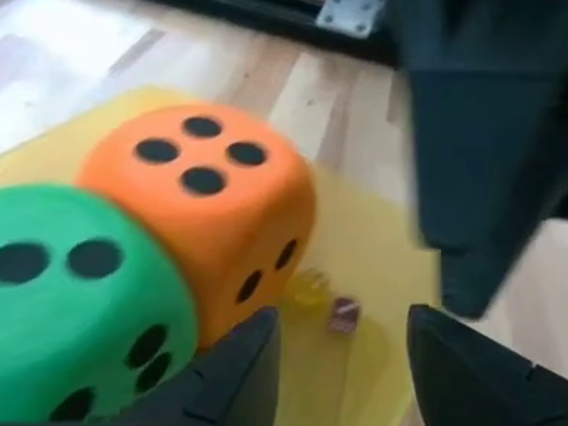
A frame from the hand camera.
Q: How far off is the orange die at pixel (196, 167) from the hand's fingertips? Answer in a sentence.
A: The fingertips are 102 millimetres from the orange die at pixel (196, 167).
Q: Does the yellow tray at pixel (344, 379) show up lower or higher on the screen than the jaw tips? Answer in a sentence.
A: The yellow tray at pixel (344, 379) is lower in the image.
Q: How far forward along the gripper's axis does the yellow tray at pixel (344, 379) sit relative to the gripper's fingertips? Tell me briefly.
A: About 92 millimetres.
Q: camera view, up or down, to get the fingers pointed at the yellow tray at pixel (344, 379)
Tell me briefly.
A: Down from the camera's view.
